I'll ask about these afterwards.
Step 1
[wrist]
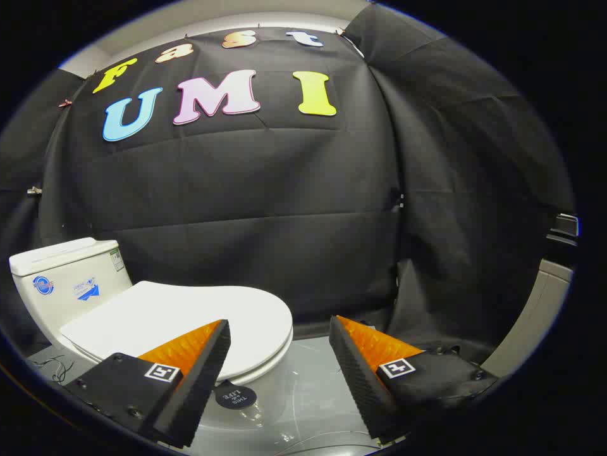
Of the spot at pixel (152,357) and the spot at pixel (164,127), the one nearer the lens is the spot at pixel (152,357).
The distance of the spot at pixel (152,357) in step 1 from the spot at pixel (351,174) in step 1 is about 82.9 centimetres.
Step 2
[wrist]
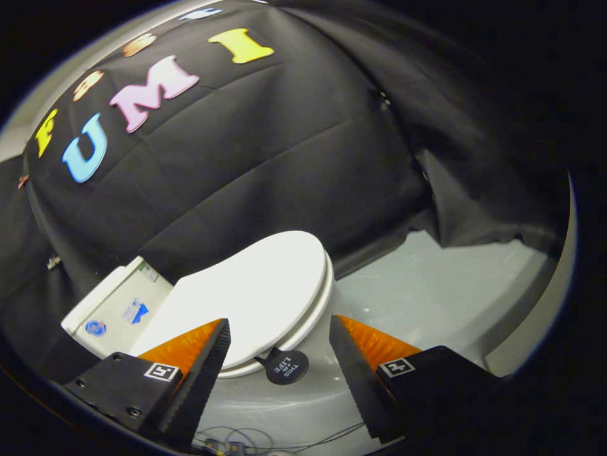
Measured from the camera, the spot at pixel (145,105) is 48.1 centimetres away.
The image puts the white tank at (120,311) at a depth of 30.1 centimetres.
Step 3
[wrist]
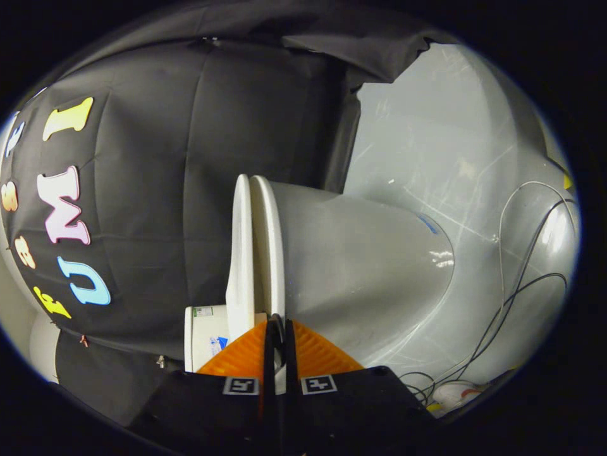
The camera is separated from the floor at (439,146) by 36.8 centimetres.
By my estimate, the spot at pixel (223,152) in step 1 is 67.3 centimetres from the camera.
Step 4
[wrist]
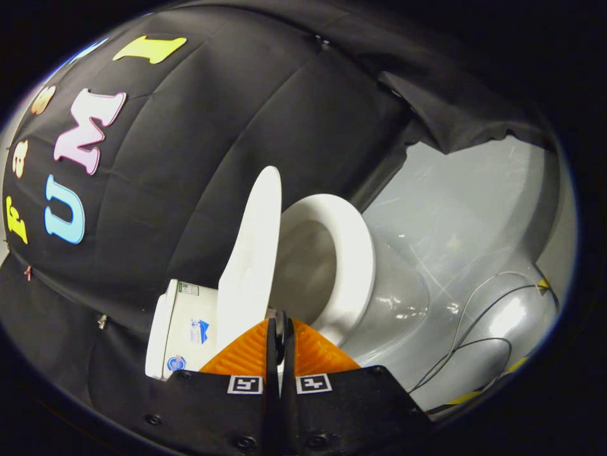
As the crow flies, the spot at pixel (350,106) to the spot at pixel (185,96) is 56.0 centimetres.
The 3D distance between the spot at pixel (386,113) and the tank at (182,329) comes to 105.4 centimetres.
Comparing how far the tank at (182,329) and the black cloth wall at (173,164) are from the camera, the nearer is the tank.
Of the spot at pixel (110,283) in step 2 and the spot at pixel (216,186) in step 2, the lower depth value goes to the spot at pixel (110,283) in step 2.
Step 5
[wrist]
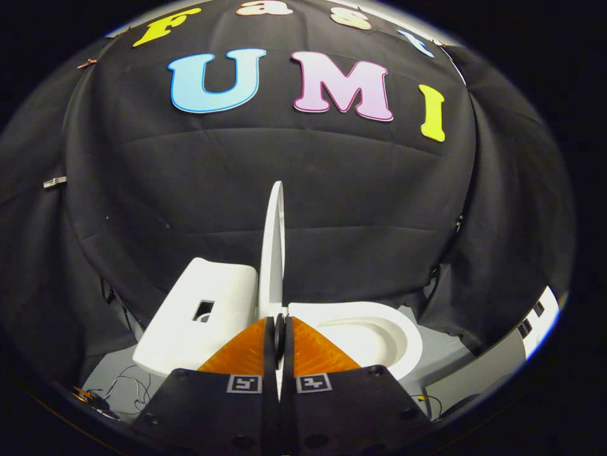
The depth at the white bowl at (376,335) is 55.3 centimetres.
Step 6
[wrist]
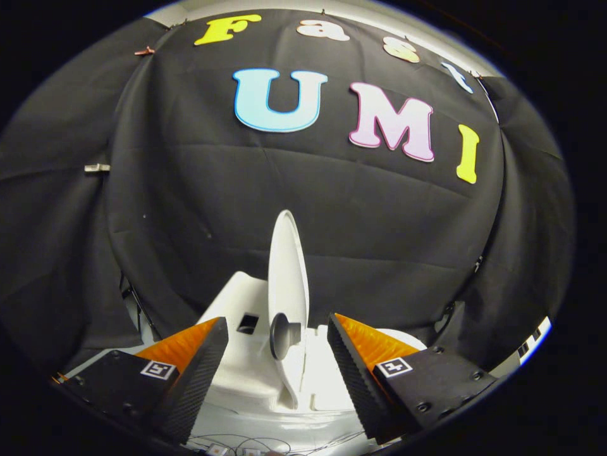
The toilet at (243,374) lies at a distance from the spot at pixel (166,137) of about 83.5 centimetres.
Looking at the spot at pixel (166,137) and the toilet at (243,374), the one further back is the spot at pixel (166,137).
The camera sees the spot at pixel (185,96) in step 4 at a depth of 43.8 centimetres.
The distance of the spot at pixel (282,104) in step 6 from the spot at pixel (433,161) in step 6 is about 62.2 centimetres.
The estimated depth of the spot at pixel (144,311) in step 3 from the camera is 70.1 centimetres.
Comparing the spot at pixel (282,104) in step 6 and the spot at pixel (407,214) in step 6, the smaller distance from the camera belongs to the spot at pixel (282,104) in step 6.
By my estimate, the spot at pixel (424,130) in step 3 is 40.2 centimetres from the camera.
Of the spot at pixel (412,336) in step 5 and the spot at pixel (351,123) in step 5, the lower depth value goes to the spot at pixel (412,336) in step 5.
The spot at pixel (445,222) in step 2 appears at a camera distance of 70.0 centimetres.
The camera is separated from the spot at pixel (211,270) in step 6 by 73.5 centimetres.
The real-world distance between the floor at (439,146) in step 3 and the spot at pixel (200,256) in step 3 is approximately 84.7 centimetres.
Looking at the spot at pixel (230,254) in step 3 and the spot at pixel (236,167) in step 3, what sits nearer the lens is the spot at pixel (236,167) in step 3.
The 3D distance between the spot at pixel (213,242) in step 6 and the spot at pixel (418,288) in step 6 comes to 92.7 centimetres.
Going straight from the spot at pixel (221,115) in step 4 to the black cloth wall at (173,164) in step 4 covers 23.6 centimetres.
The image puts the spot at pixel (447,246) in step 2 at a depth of 67.9 centimetres.
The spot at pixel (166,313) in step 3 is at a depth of 74.6 centimetres.
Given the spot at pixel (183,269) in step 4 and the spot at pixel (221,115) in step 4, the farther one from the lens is the spot at pixel (183,269) in step 4.
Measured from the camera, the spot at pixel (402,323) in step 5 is 51.6 centimetres away.
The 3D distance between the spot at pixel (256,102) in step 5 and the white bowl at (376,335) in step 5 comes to 91.9 centimetres.
